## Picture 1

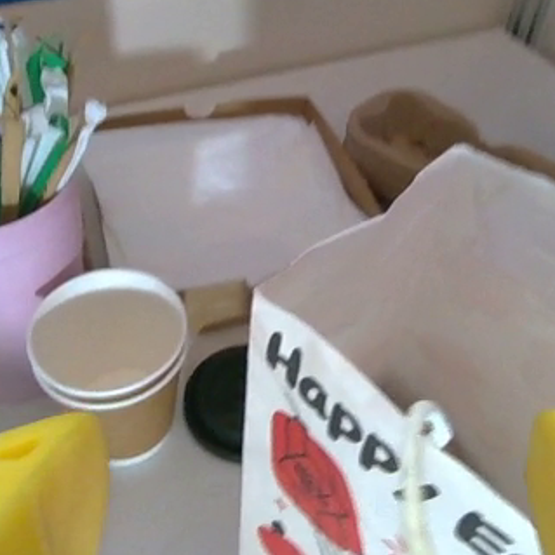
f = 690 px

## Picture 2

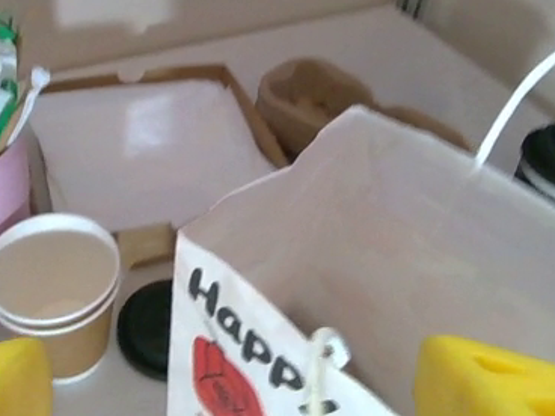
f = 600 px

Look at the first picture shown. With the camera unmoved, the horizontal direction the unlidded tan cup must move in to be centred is right.
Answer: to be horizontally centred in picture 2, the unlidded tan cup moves right.
